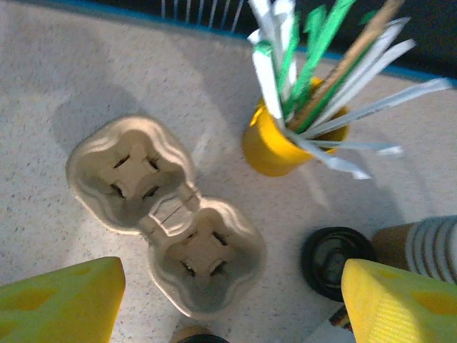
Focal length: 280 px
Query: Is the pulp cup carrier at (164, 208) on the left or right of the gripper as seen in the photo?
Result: Left
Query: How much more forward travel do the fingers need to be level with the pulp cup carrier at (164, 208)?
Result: Approx. 15.4 cm
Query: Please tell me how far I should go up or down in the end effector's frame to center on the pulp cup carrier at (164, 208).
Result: 8.1 cm down
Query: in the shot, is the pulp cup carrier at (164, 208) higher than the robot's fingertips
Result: Yes
